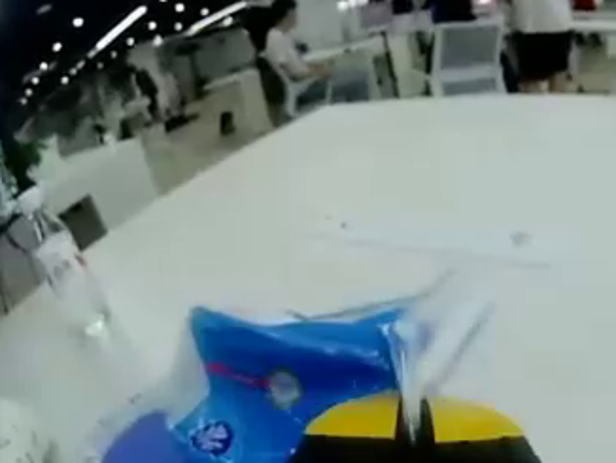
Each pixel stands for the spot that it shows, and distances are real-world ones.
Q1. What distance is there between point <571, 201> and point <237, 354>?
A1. 371 mm

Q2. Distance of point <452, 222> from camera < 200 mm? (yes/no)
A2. no

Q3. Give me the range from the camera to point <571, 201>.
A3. 353 mm

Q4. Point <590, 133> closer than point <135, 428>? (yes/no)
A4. no

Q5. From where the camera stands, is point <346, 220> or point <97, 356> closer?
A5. point <97, 356>

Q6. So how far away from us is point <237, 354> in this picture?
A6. 148 mm

